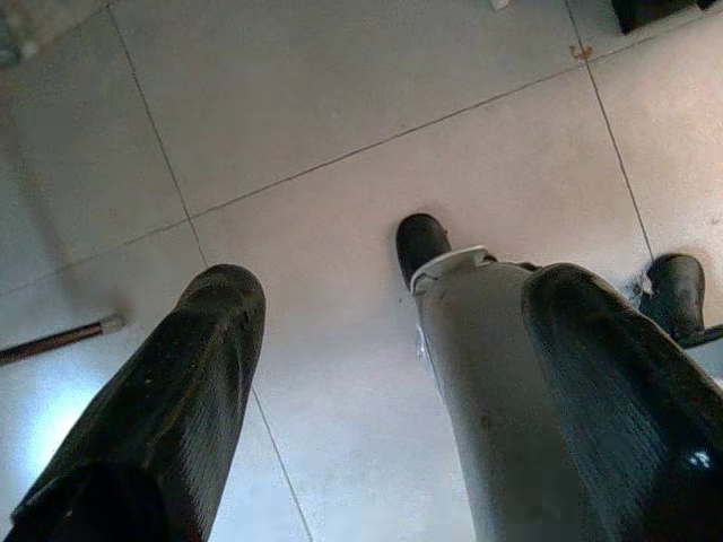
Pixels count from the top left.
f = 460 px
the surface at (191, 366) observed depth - 6.5 cm
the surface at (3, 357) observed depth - 57.3 cm
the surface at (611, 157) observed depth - 58.1 cm
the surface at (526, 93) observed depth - 58.3 cm
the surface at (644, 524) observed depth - 6.4 cm
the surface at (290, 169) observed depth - 62.2 cm
